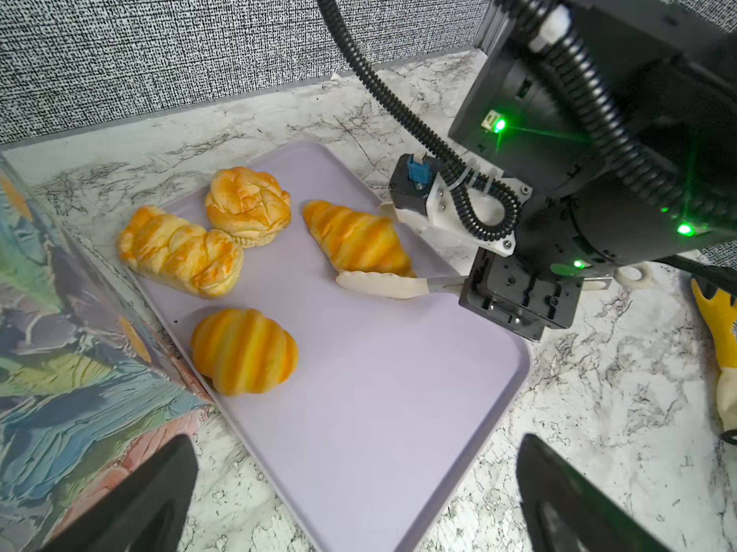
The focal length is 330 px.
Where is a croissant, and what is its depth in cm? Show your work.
Location: (356, 238)
Edge pixels: (309, 229), (408, 256)
Size in the image = √((408 - 309)² + (256 - 229)²) = 103 px
True size ≈ 11.3 cm
Depth = focal length × true size / size in the image = 330 × 11.3 / 103 = 36.2 cm
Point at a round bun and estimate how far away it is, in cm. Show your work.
Location: (245, 202)
Edge pixels: (212, 180), (283, 228)
Size in the image = √((283 - 212)² + (228 - 180)²) = 86 px
True size ≈ 8.4 cm
Depth = focal length × true size / size in the image = 330 × 8.4 / 86 = 32.2 cm
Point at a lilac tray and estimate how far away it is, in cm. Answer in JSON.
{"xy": [366, 438], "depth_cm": 28.9}
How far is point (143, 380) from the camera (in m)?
0.170
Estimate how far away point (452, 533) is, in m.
0.269
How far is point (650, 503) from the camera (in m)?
0.307
